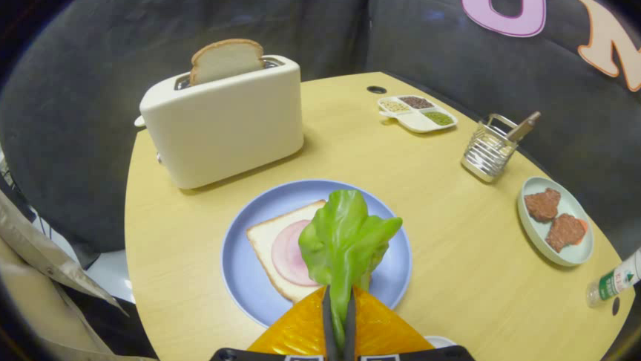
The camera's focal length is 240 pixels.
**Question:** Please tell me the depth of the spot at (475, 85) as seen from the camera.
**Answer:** approx. 540 mm

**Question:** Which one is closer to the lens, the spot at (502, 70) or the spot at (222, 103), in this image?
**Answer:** the spot at (222, 103)

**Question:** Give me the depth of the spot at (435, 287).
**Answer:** approx. 240 mm

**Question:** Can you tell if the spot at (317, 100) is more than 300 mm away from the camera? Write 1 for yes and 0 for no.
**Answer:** 1

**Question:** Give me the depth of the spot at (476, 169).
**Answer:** approx. 362 mm

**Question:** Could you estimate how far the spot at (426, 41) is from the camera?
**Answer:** approx. 588 mm

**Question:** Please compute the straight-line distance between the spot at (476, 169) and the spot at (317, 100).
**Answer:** approx. 400 mm

